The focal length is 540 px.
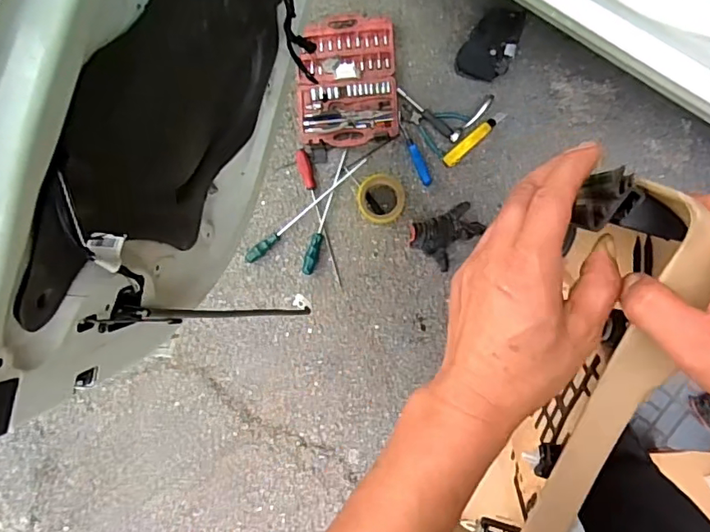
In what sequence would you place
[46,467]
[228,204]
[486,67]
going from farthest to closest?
1. [46,467]
2. [486,67]
3. [228,204]

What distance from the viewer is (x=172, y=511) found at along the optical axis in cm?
128.6

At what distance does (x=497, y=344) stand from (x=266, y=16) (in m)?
0.68

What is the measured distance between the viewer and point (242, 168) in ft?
2.79

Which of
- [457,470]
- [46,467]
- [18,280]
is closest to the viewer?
[457,470]

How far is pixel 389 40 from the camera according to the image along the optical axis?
122.5 centimetres

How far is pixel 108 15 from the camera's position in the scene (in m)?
0.51

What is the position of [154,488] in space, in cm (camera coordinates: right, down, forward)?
(-46.7, 52.4, 129.2)

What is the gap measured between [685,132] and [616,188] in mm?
1061

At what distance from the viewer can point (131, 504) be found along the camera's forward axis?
1.30 metres

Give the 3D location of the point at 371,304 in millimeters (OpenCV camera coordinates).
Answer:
(39, 90, 1264)

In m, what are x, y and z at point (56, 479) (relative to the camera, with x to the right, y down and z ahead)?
(-0.693, 0.499, 1.299)

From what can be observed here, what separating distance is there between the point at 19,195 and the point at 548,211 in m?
0.38

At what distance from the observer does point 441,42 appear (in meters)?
1.23

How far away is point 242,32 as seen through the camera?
2.182ft

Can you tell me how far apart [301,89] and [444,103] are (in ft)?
1.08

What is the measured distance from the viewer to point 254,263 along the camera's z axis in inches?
50.39

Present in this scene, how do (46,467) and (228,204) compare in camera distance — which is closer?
(228,204)

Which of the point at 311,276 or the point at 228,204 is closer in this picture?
the point at 228,204

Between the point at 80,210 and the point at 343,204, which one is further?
the point at 343,204

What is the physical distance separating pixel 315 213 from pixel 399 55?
41.9 centimetres

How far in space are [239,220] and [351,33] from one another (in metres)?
0.62

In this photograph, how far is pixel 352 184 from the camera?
1252mm
